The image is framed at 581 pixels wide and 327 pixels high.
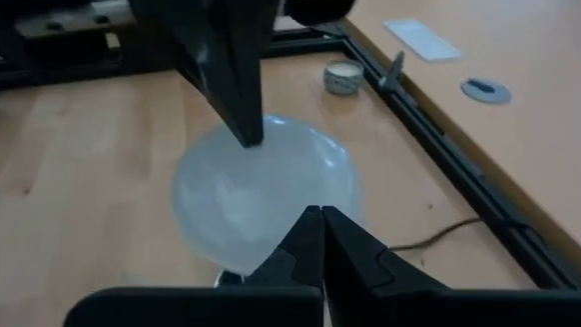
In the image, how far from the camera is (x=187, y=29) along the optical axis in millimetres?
148

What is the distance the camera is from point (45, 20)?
0.484ft

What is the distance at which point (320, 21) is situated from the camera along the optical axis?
20.6 centimetres

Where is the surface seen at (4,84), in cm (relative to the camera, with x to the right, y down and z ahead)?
(-44.3, -12.2, 49.4)

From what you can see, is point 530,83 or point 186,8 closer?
point 186,8

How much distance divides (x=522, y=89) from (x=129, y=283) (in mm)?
613

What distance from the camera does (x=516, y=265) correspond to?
1.006 feet

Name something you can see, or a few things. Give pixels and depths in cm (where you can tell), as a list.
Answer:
- small round tin (343, 77): 48.3 cm
- dome (266, 179)

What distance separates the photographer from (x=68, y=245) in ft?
1.026

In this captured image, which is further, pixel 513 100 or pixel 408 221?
pixel 513 100

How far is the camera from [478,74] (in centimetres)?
55.5

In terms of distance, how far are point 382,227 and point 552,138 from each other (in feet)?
0.970

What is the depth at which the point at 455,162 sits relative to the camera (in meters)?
0.383

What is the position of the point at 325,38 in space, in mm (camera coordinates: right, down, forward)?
(66, -235, 609)

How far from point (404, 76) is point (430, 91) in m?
0.058

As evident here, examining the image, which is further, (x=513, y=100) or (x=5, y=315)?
(x=513, y=100)

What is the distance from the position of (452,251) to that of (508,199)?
122 millimetres

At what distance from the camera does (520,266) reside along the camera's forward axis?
0.306 m
